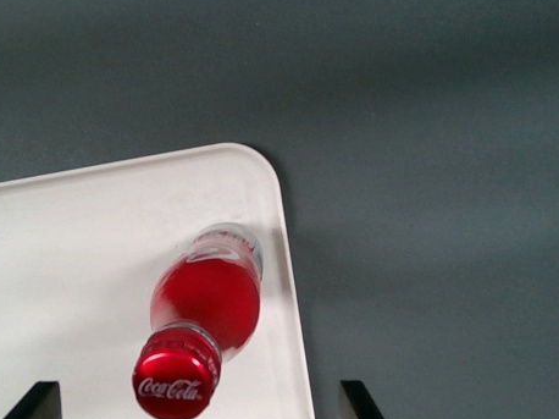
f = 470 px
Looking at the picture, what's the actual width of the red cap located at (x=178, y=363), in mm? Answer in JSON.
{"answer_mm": 28}
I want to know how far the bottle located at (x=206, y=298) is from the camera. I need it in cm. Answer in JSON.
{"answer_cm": 21.2}
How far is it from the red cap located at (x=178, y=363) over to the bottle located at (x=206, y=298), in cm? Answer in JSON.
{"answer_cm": 5.0}
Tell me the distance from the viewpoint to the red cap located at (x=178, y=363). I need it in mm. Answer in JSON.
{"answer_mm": 166}
